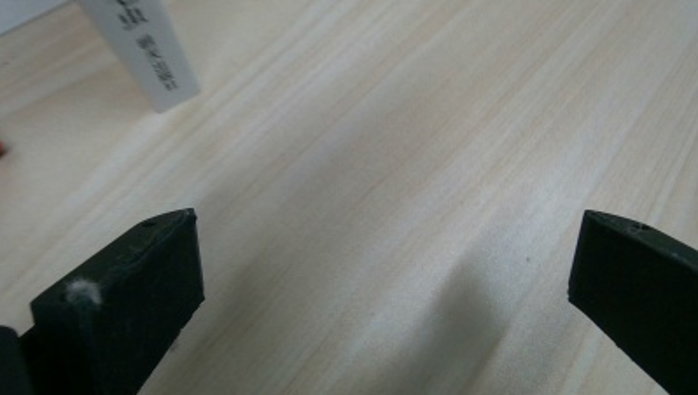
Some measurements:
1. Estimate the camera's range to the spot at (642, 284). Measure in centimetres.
Around 7.0cm
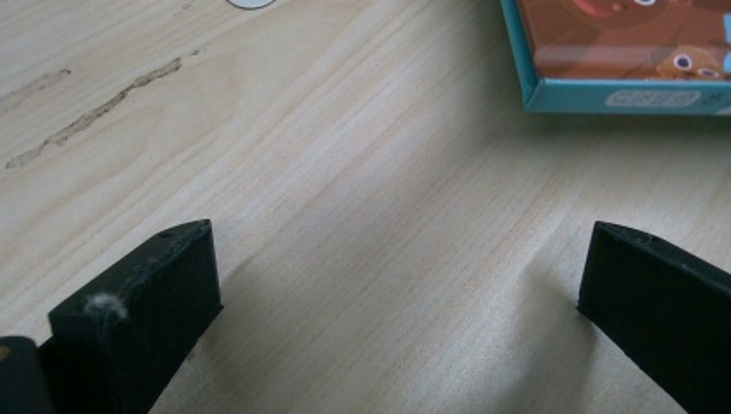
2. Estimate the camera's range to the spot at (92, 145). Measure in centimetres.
Around 11.6cm
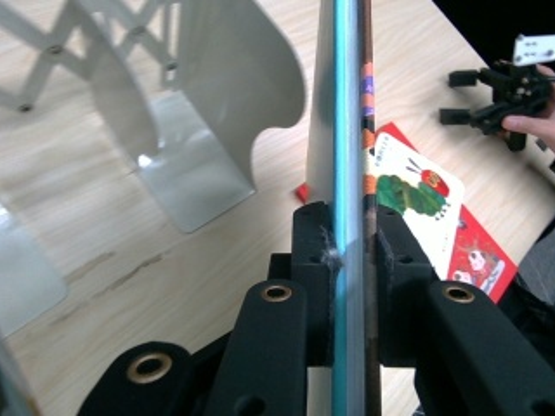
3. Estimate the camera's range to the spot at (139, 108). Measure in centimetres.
Around 24.8cm
